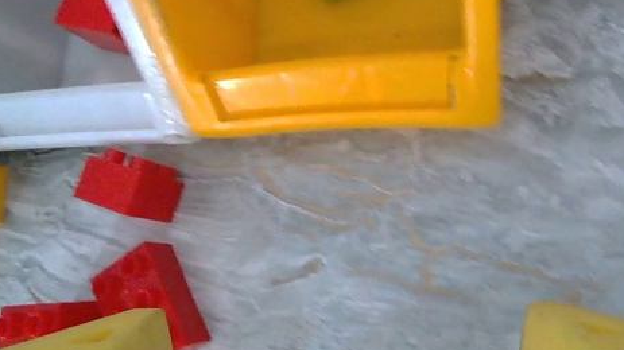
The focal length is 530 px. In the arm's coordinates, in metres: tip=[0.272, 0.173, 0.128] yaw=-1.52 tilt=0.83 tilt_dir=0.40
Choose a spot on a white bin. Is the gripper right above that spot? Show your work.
White bin: at (70, 112)
Going straight down, the gripper lands at: (452, 317)
Offset right in the picture ≈ -0.149 m
Offset up in the picture ≈ 0.087 m
Picture right, in the arm's axes = (cos(yaw), sin(yaw)) = (cos(-1.52), sin(-1.52)) = (0.051, -0.999)
Picture up, in the arm's axes = (-sin(yaw), cos(yaw)) = (0.999, 0.051)
Move = offset right × picture right + offset up × picture up = -0.149 × (0.051, -0.999) + 0.087 × (0.999, 0.051) = (0.079, 0.153) m
Target = tip + move = (0.272, 0.173) + (0.079, 0.153) = (0.351, 0.326) m
Length of the move = √(0.079² + 0.153²) = 0.172 m
Lined up (within 0.02 m)? 0.172 ≥ 0.02, so no
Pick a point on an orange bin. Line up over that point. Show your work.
Orange bin: at (338, 97)
Going straight down, the gripper lands at: (452, 317)
Offset right in the picture ≈ -0.027 m
Offset up in the picture ≈ 0.075 m
Picture right, in the arm's axes = (cos(yaw), sin(yaw)) = (cos(-1.52), sin(-1.52)) = (0.051, -0.999)
Picture up, in the arm's axes = (-sin(yaw), cos(yaw)) = (0.999, 0.051)
Move = offset right × picture right + offset up × picture up = -0.027 × (0.051, -0.999) + 0.075 × (0.999, 0.051) = (0.074, 0.031) m
Target = tip + move = (0.272, 0.173) + (0.074, 0.031) = (0.346, 0.204) m
Length of the move = √(0.074² + 0.031²) = 0.080 m
Lined up to begin with (within 0.02 m)? 0.080 ≥ 0.02, so no
